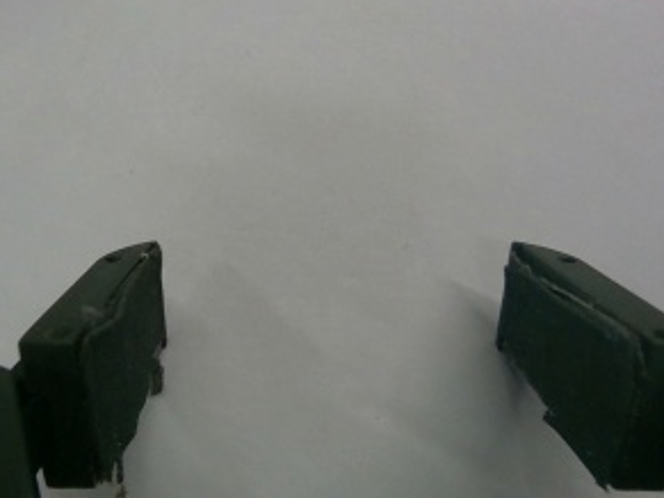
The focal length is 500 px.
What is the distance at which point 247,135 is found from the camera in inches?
5.47

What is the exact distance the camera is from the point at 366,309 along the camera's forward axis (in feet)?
0.396

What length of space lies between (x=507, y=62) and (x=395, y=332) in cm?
9.8

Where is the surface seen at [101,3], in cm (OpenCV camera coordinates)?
(-7.8, -8.3, 16.0)

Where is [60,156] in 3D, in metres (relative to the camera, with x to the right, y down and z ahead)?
(-0.075, -0.026, 0.131)

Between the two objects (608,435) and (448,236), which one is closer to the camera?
(608,435)

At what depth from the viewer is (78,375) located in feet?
0.197

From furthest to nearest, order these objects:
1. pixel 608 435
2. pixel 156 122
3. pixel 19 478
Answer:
pixel 156 122, pixel 608 435, pixel 19 478

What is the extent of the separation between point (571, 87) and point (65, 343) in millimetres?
158

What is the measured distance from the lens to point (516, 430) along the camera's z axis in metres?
0.112

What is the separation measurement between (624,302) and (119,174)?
117mm

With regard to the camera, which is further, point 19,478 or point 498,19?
point 498,19

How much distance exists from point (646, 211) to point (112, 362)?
0.139m

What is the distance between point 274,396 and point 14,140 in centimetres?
10.2

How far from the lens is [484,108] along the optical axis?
15.1 cm

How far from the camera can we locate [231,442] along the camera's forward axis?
4.10 inches

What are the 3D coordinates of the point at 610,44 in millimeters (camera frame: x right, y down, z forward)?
(89, -66, 166)

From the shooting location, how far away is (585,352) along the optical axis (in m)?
0.075

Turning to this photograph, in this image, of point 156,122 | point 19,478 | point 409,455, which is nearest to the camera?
point 19,478

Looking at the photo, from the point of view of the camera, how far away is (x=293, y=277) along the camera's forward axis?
0.122 meters

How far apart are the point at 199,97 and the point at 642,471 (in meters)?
0.132

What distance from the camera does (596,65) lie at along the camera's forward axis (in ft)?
0.529

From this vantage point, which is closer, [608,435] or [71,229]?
[608,435]
